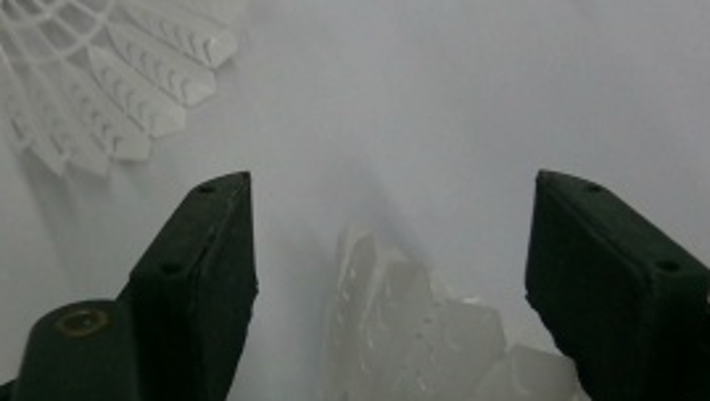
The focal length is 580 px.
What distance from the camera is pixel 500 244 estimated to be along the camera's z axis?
151 millimetres

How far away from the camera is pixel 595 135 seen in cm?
16.4

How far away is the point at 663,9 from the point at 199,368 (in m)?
0.181

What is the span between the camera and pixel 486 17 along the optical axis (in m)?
0.169

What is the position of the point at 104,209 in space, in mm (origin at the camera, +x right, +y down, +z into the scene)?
(-60, 2, 136)

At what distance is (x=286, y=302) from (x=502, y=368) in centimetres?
6.6

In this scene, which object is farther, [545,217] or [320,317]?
[320,317]

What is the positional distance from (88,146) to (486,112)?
10.5 cm

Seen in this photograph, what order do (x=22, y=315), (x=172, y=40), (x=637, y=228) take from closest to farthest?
1. (x=637, y=228)
2. (x=22, y=315)
3. (x=172, y=40)

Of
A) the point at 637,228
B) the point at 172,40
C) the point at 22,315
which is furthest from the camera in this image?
the point at 172,40

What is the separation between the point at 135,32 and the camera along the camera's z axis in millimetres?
149

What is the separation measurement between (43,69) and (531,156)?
131mm

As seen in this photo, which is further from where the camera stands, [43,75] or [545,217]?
[43,75]

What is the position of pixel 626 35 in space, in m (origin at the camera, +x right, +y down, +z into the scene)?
(0.084, -0.051, 0.176)

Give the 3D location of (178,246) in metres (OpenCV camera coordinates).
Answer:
(-0.023, 0.006, 0.076)

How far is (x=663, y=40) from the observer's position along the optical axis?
0.178m

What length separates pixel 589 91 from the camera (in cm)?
16.8

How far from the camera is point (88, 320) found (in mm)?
66

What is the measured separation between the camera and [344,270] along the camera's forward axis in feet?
0.464

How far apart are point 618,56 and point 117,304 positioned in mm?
161

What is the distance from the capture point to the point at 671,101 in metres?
0.172

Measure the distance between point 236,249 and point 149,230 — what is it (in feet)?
0.189

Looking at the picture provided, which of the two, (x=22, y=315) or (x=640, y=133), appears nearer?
(x=22, y=315)
